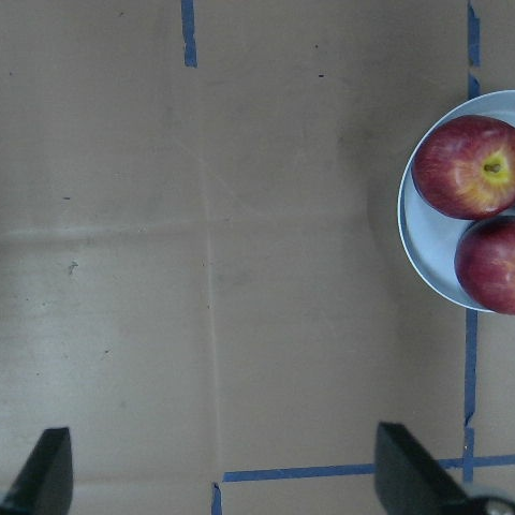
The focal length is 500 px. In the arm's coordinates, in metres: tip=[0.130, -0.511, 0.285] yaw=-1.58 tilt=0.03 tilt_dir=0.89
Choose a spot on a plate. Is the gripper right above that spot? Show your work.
Plate: pixel (430, 235)
Spot straight below the gripper: (205, 298)
Offset right in the picture ≈ 0.195 m
Offset up in the picture ≈ 0.054 m
Picture right, in the arm's axes = (cos(yaw), sin(yaw)) = (cos(-1.58), sin(-1.58)) = (-0.009, -1.000)
Picture up, in the arm's axes = (-sin(yaw), cos(yaw)) = (1.000, -0.009)
Move = offset right · picture right + offset up · picture up = 0.195 · (-0.009, -1.000) + 0.054 · (1.000, -0.009) = (0.052, -0.195) m
New position = tip + move = (0.130, -0.511) + (0.052, -0.195) = (0.182, -0.706) m
Length of the move = √(0.052² + (-0.195)²) = 0.202 m
Lined up (within 0.02 m)? 0.202 ≥ 0.02, so no
